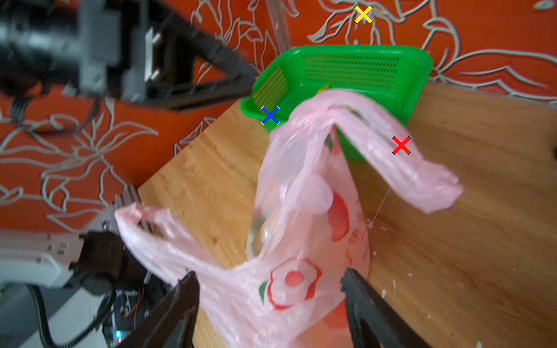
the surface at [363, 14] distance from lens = 50.6cm
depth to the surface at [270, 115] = 57.7cm
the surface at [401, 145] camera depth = 16.4cm
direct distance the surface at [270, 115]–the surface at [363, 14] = 34.1cm
